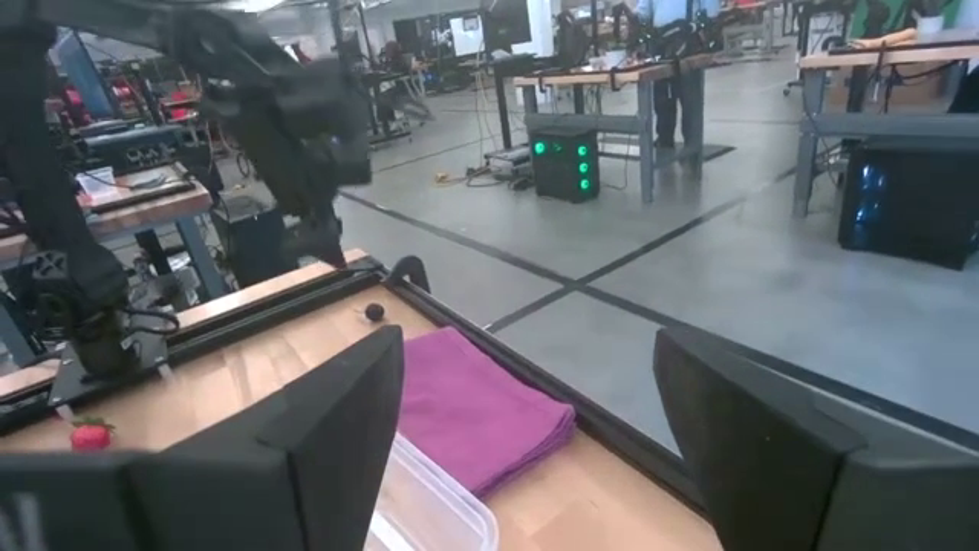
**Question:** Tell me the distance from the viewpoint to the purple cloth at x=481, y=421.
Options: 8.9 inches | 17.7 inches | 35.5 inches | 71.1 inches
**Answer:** 17.7 inches

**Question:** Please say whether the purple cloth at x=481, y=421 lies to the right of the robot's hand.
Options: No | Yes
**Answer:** No

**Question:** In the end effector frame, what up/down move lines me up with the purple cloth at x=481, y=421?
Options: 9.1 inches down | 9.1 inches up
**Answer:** 9.1 inches down

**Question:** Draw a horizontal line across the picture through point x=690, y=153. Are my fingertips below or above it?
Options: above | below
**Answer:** below

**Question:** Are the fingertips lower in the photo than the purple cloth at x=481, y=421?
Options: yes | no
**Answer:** no

